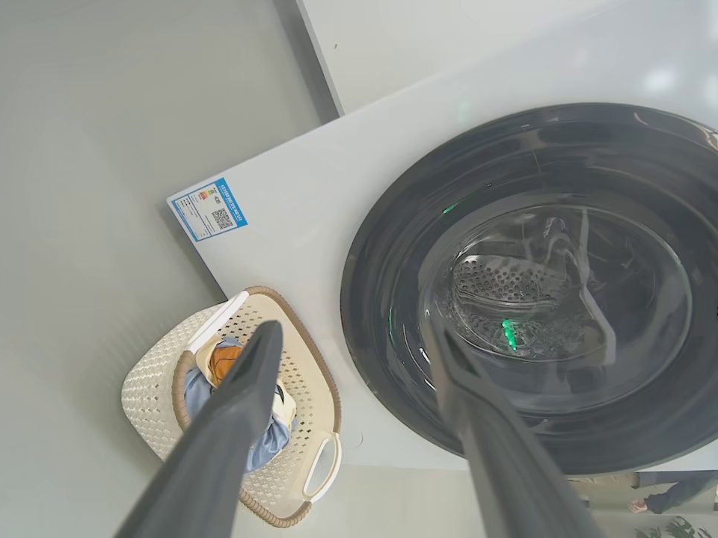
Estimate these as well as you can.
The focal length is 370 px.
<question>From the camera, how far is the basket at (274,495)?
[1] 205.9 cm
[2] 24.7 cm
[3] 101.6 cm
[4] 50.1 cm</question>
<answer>[4]</answer>
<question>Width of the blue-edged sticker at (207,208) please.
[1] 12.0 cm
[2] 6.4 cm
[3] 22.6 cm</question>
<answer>[2]</answer>
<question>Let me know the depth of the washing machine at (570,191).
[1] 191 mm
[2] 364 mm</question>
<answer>[2]</answer>
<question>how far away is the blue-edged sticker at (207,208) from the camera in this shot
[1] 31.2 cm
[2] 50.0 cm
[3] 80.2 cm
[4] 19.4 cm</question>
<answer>[2]</answer>
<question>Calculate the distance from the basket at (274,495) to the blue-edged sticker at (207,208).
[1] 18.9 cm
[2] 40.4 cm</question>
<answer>[2]</answer>
